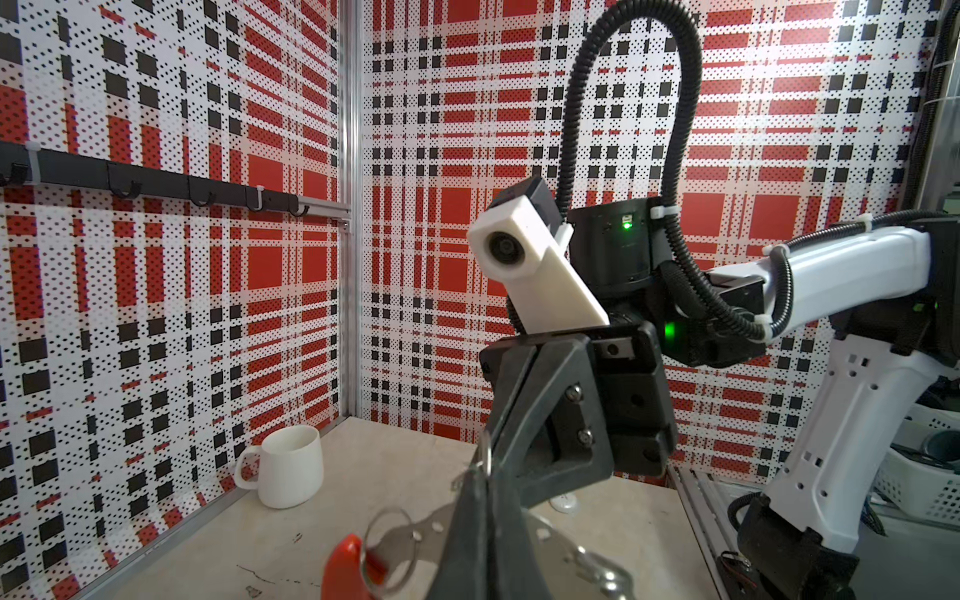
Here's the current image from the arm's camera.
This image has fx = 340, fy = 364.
Width across the white mug at (291, 457), please. (Unit: cm) No need to be exact. Answer in JSON. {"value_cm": 14}
